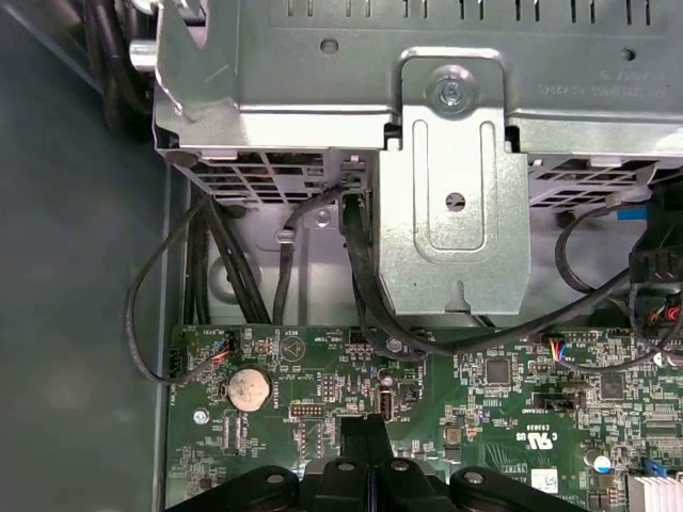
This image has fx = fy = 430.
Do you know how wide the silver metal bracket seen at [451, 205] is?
4.9 centimeters
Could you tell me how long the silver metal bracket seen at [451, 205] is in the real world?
8.6 centimeters
